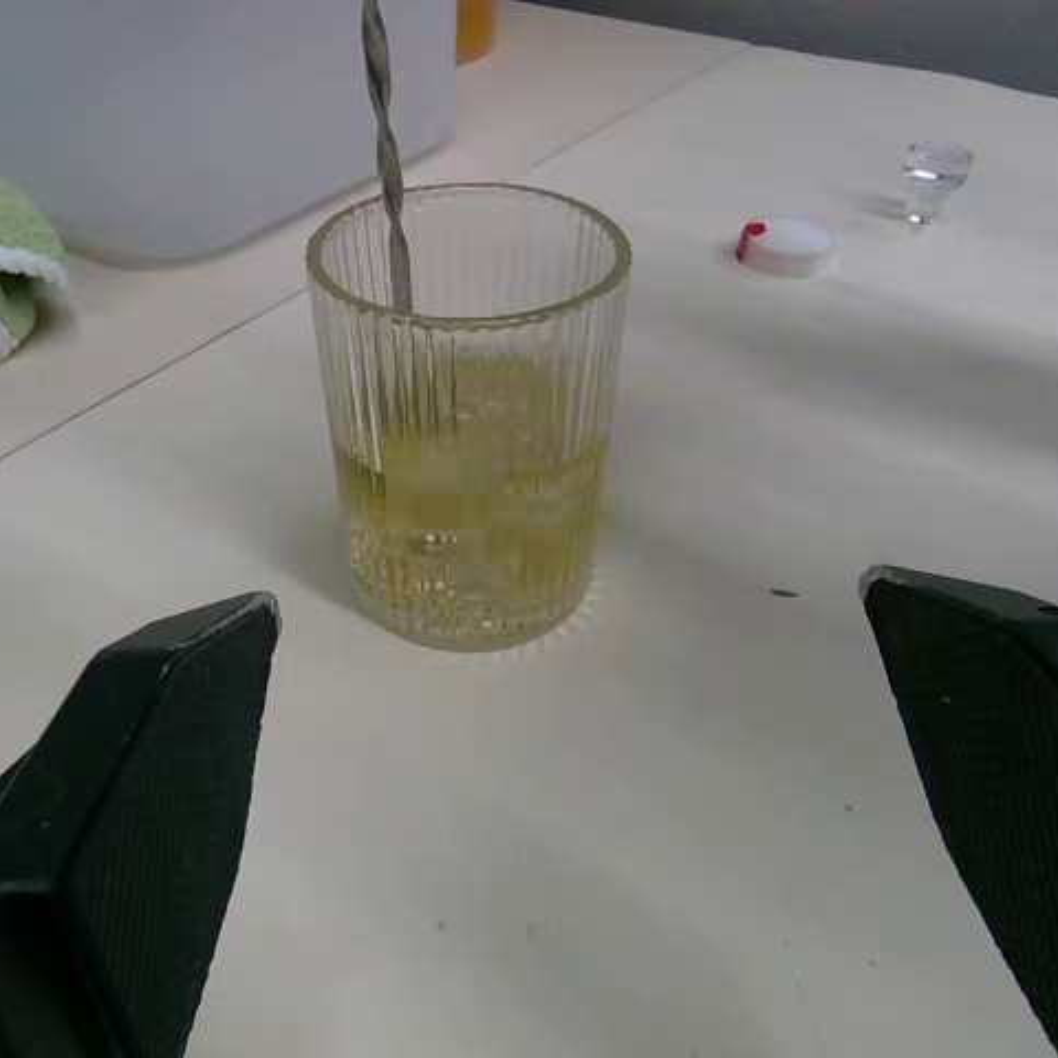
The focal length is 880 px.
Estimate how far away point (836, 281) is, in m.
0.369
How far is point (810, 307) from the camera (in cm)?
35.2
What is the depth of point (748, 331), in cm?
33.9
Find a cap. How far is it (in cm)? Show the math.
Location: (787, 245)
Opposite edges: (738, 235), (828, 258)
Size in pixels = sqrt((828 - 738)**2 + (258 - 235)**2) = 93 px
Physical size ~ 3.9 cm
Distance = focal length * physical size / size in pixels = 880 * 3.9 / 93 = 36.9 cm
